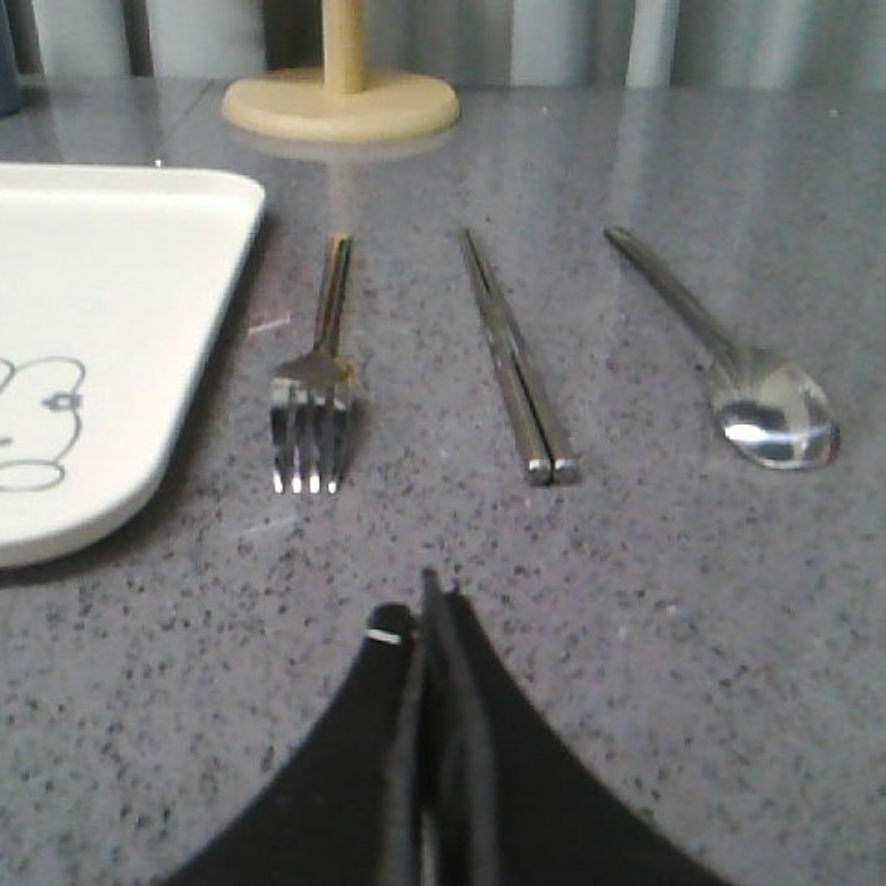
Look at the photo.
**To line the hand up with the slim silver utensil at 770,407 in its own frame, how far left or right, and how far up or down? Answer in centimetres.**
10.6 centimetres to the right; 2.3 centimetres down

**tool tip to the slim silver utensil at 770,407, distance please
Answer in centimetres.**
19.8 centimetres

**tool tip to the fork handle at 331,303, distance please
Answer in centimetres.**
23.7 centimetres

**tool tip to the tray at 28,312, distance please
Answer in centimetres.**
26.1 centimetres

